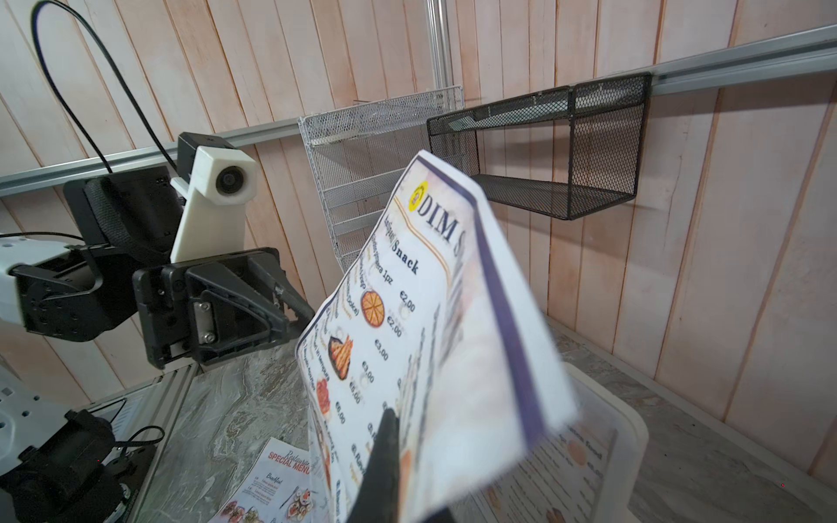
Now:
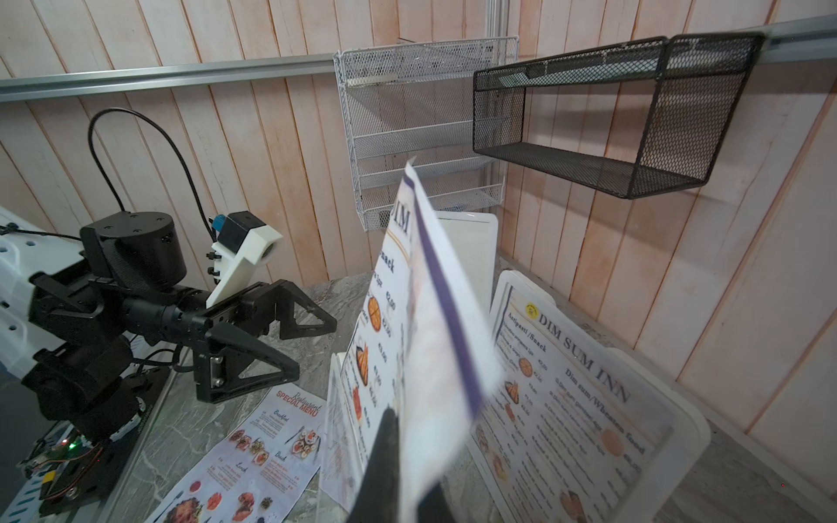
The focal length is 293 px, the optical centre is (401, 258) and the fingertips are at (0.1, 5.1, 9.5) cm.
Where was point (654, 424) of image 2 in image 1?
[603, 429]
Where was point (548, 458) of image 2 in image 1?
[531, 479]
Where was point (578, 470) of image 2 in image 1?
[556, 485]
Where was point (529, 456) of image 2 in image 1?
[515, 479]
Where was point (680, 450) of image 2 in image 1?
[626, 450]
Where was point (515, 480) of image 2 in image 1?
[508, 507]
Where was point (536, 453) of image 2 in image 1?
[521, 475]
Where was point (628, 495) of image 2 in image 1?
[597, 502]
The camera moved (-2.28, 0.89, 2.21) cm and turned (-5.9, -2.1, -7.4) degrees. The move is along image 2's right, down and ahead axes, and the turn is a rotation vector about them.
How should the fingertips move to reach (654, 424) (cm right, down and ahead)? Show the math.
In image 1: (603, 429)
Lens distortion: small
Corrected for the turn = (603, 429) rotated by (5.9, 2.1, 7.4) degrees = (586, 418)
Disparity in x = 586 − 654 = -68 px
Pixels from centre = 586 − 401 = 185 px
Depth = (focal length × move right − pixels from centre × move ahead) / disparity = (293 × (-2.28) − 185 × 2.21) / (-68) = (-668.04 − 408.85) / (-68) = -1076.89 / (-68) = 15.8 cm
Right of the camera ≈ 13.7 cm
Down from the camera ≈ 8.4 cm
Offset = (right, down, depth) − fingertips = (13.7, 8.4, 15.8) − (0.1, 5.1, 9.5) = (13.6, 3.3, 6.3) cm
Between the fingers? no
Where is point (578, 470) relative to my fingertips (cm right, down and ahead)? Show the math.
In image 1: (556, 485)
Lens distortion: small
Corrected for the turn = (556, 485) rotated by (5.9, 2.1, 7.4) degrees = (531, 461)
Disparity in x = 531 − 578 = -47 px
Pixels from centre = 531 − 401 = 130 px
Depth = (focal length × move right − pixels from centre × move ahead) / disparity = (293 × (-2.28) − 130 × 2.21) / (-47) = (-668.04 − 287.3) / (-47) = -955.34 / (-47) = 20.3 cm
Right of the camera ≈ 12.3 cm
Down from the camera ≈ 13.8 cm
Offset = (right, down, depth) − fingertips = (12.3, 13.8, 20.3) − (0.1, 5.1, 9.5) = (12.2, 8.7, 10.8) cm
Between the fingers? no
